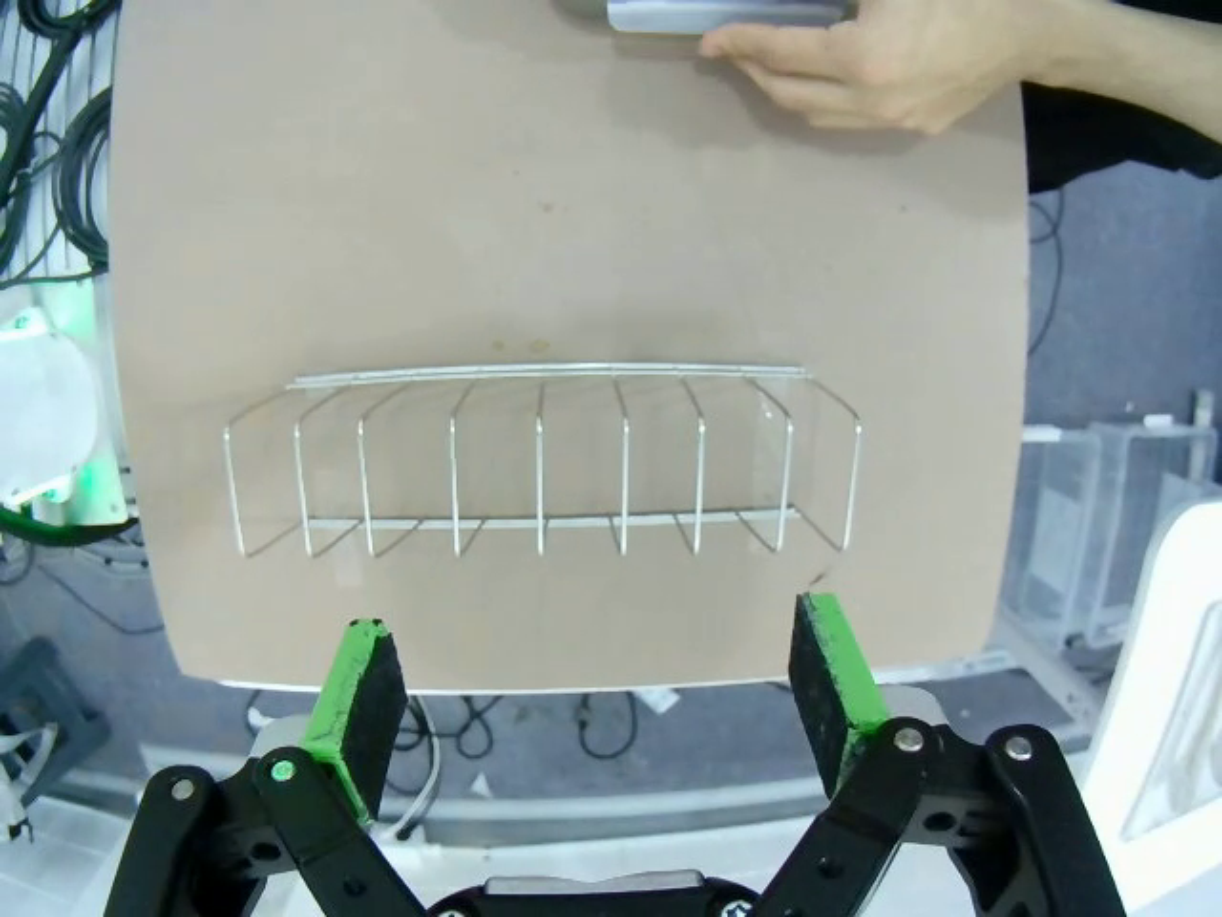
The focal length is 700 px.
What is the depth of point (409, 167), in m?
0.355
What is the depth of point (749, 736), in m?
1.531
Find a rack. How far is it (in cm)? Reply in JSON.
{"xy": [596, 396], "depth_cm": 39.3}
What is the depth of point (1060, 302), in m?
1.257
